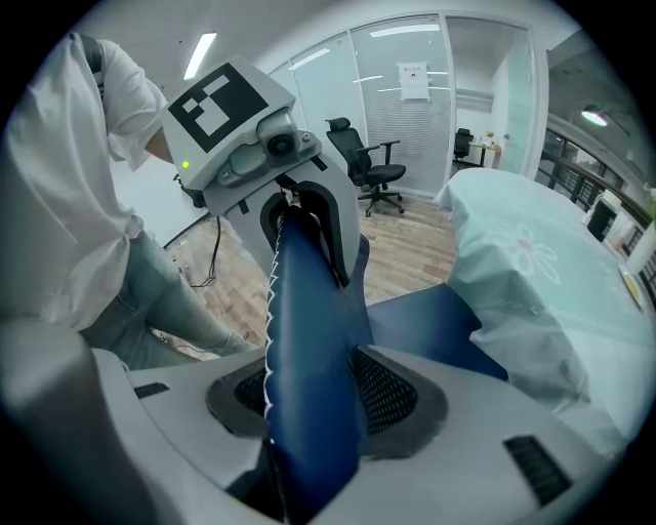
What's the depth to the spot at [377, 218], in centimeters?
160.3
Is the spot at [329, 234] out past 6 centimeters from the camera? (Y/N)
Y
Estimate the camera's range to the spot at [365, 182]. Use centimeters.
146.4
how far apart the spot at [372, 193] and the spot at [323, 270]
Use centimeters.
198.0
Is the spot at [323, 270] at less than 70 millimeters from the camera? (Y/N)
N
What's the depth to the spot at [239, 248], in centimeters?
174.7
